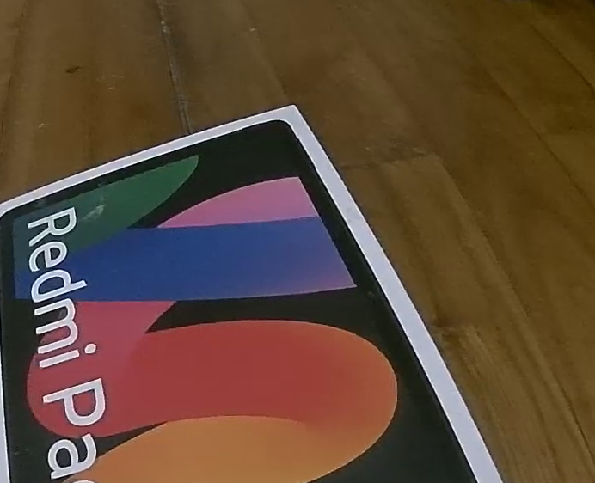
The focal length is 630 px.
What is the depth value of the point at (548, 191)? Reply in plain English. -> The distance from the camera to the point at (548, 191) is 33.4cm.
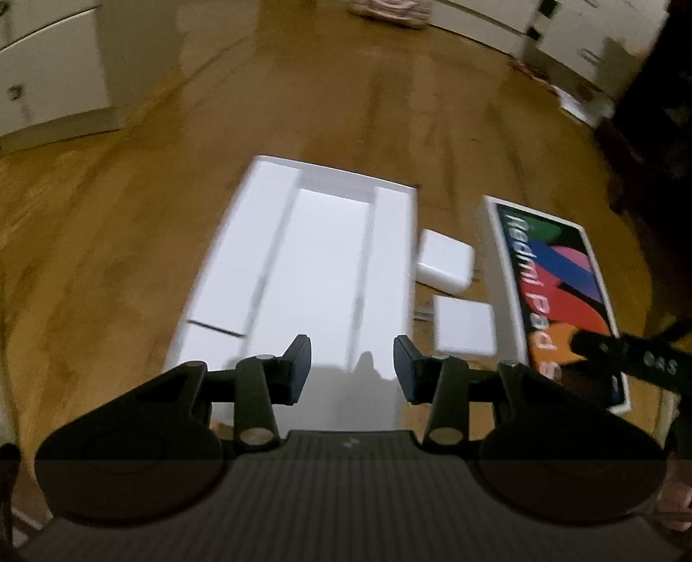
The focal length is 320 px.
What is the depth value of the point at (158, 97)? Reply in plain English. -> The distance from the camera to the point at (158, 97) is 41.7cm.
